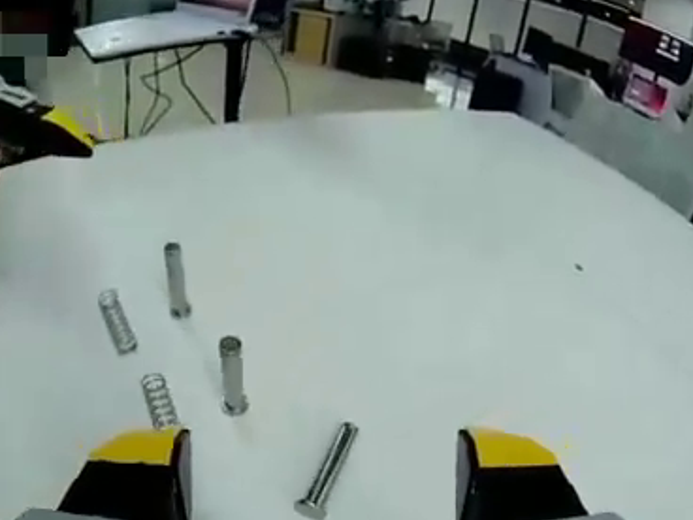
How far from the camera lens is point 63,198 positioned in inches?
14.30

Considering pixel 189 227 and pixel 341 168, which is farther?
pixel 341 168

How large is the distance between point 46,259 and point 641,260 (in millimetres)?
732

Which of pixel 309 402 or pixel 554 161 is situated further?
pixel 554 161

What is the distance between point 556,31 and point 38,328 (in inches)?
213.69

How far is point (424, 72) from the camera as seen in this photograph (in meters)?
4.59

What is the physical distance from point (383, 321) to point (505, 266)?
0.17m

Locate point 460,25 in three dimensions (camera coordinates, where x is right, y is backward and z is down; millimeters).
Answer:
(1600, -4567, -3135)

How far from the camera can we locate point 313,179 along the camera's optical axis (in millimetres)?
471

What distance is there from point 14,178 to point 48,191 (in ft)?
0.30

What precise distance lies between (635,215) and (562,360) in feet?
1.75

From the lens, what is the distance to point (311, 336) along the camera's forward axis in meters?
0.28

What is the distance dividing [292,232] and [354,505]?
0.25 m

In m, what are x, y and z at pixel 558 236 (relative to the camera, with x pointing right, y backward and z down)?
(0.280, -0.473, -0.031)

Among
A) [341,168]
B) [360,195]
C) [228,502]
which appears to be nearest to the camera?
[228,502]

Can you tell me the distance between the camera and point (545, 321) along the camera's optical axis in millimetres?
330

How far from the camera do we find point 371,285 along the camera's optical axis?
1.085ft

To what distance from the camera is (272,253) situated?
13.52 inches

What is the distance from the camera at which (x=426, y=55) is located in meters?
4.50

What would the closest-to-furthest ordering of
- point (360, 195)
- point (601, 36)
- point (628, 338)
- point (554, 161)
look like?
point (628, 338) → point (360, 195) → point (554, 161) → point (601, 36)

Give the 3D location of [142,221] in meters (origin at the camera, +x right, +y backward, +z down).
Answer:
(-0.198, -0.352, -0.039)

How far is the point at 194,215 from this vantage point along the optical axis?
0.37 m

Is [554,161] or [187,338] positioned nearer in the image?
[187,338]
